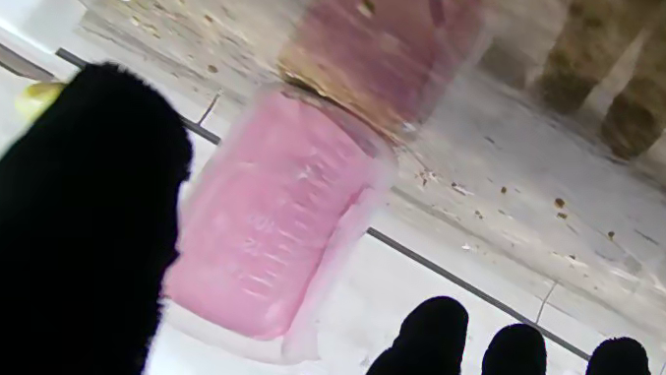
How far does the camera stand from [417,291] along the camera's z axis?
0.639m

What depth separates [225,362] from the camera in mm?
574

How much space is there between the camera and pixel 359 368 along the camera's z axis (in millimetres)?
604

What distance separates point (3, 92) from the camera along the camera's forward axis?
0.571 meters
